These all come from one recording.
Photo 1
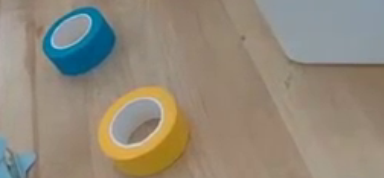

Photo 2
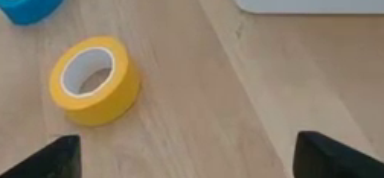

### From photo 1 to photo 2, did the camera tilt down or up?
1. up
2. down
2

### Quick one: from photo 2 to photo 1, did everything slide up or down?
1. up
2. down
2

